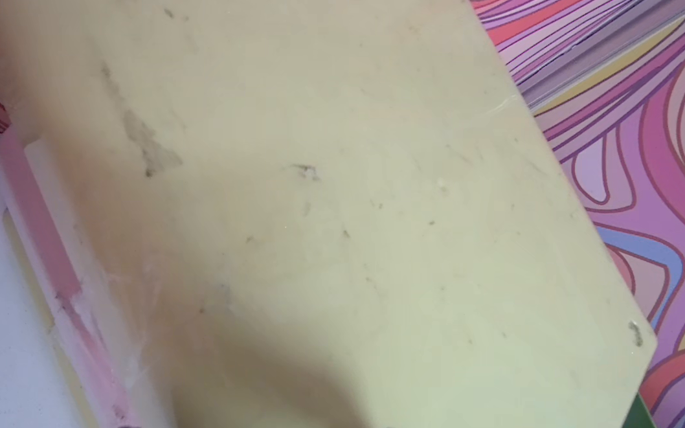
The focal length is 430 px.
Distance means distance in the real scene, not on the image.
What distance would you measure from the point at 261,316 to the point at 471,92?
0.429 feet

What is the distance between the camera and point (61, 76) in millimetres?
93

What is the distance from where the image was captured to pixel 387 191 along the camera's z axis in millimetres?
139

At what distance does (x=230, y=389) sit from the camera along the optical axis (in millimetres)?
92

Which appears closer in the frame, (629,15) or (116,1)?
(116,1)

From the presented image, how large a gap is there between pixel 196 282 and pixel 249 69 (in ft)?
0.201

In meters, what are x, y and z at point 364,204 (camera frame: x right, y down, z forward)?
(0.005, -0.003, 0.131)

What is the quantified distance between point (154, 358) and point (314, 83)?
8.8cm

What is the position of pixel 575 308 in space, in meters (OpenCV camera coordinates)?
(0.087, 0.034, 0.185)

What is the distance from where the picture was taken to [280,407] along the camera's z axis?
9.8 cm

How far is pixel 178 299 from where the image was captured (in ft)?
0.301

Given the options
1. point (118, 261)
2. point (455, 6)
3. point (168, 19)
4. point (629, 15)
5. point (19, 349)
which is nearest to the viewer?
point (118, 261)

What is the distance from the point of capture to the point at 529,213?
18.6 centimetres

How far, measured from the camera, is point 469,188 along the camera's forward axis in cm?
16.6

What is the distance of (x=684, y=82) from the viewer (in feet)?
1.830

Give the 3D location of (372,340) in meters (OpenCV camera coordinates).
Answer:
(0.007, 0.031, 0.118)

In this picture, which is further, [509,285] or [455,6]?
[455,6]

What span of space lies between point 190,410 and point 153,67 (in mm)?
79

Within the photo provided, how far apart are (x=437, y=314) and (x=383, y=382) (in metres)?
0.029

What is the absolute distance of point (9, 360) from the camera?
0.750 feet

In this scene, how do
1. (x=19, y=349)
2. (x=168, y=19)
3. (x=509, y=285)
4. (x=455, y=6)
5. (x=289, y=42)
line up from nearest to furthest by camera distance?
(x=168, y=19)
(x=289, y=42)
(x=509, y=285)
(x=455, y=6)
(x=19, y=349)

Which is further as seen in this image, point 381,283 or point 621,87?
point 621,87
